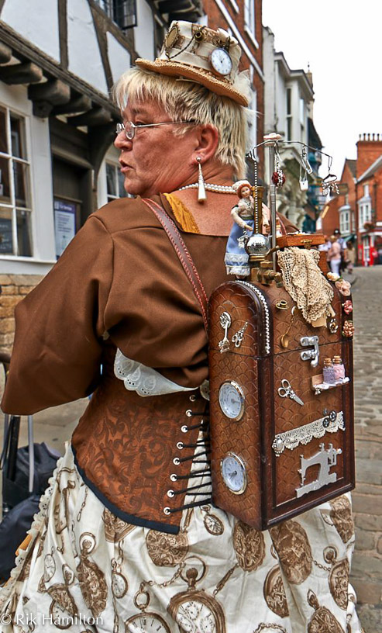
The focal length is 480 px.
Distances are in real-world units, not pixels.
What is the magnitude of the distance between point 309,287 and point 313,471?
460mm

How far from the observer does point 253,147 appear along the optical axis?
1.38 m

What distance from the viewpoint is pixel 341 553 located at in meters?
1.46

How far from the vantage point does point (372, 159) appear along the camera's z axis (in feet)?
155

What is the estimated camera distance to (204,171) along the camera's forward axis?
1338 millimetres

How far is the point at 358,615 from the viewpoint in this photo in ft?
6.15

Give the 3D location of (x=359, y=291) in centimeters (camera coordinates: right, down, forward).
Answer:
(542, -81, 1525)

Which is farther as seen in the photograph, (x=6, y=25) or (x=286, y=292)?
(x=6, y=25)

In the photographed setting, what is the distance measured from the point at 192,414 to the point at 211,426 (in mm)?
70

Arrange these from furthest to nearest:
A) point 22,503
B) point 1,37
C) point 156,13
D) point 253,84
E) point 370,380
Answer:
point 253,84, point 156,13, point 370,380, point 1,37, point 22,503

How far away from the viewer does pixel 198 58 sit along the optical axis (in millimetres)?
1270

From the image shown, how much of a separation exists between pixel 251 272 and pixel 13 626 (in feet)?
4.02

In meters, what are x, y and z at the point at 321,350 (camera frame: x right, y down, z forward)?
(0.32, 0.08, 1.18)

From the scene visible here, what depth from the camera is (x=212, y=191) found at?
1319mm

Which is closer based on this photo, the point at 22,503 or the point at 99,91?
the point at 22,503

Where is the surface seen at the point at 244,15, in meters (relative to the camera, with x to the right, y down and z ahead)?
(1.47, -8.24, 13.05)

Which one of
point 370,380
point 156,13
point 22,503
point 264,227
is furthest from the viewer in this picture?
point 156,13

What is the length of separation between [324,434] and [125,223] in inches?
28.5

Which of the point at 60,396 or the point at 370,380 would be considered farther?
the point at 370,380

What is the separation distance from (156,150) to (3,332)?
4391 mm

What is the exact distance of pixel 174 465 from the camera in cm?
122

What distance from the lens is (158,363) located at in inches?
43.9

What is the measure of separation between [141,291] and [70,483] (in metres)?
0.71
